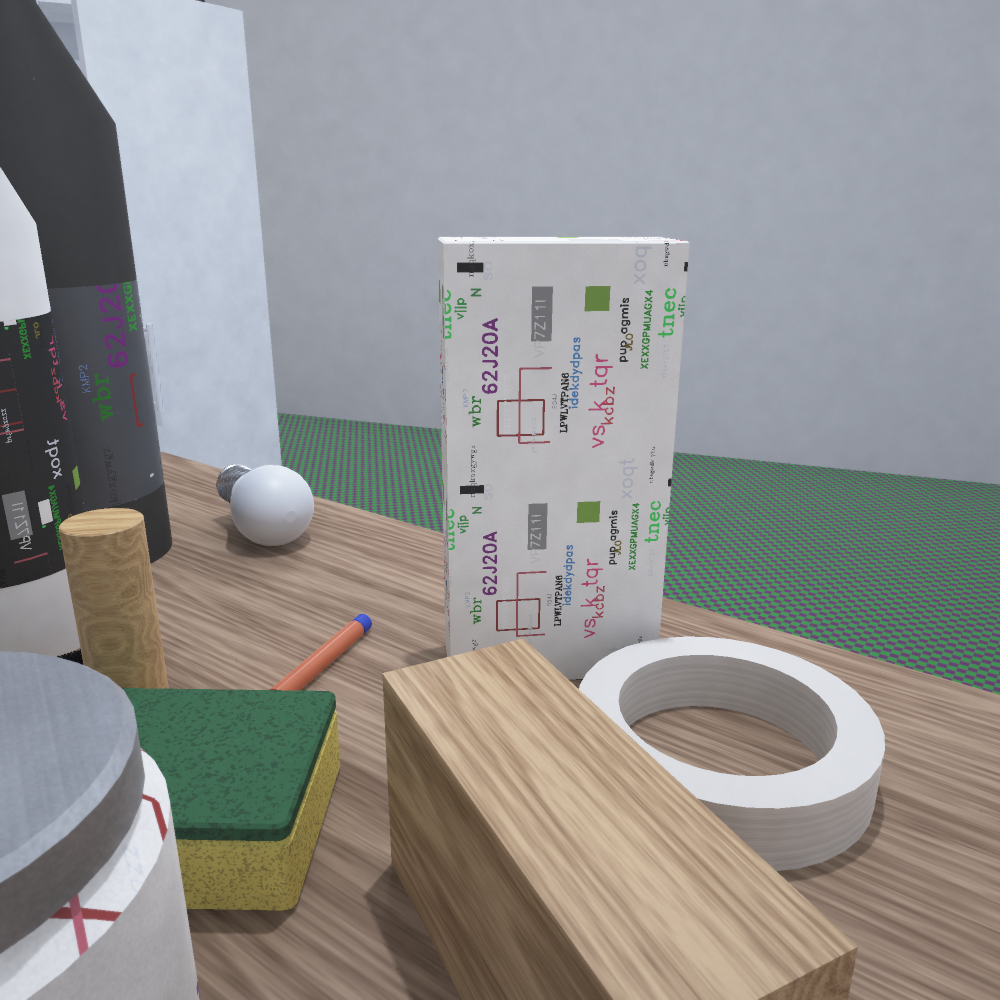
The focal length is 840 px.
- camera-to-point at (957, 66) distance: 2.411m
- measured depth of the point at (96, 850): 0.133m
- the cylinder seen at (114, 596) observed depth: 0.291m
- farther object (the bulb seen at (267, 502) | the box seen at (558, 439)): the bulb
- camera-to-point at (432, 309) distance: 3.199m
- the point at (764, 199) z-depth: 2.690m
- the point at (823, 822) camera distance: 0.259m
